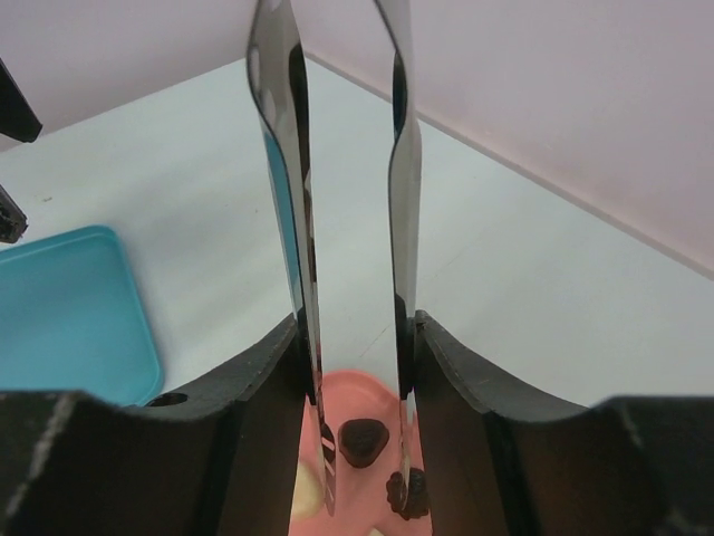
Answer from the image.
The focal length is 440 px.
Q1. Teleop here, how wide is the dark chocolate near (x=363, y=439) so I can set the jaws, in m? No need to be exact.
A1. 0.03 m

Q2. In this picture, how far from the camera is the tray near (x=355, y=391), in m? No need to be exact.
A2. 0.31 m

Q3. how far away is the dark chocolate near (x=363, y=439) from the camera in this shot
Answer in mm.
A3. 275 mm

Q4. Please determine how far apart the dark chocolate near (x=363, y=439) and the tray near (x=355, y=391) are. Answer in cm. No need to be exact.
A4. 4 cm

